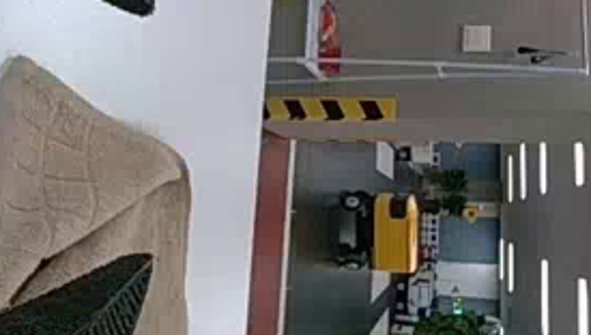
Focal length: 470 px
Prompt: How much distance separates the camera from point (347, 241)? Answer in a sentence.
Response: That's 4.88 metres.

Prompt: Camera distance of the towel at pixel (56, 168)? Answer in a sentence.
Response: The camera is 0.31 metres from the towel at pixel (56, 168).

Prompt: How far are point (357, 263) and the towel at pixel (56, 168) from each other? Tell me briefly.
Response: Around 4.54 metres.

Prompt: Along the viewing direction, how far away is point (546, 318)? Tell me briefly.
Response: 7.59 metres, roughly.

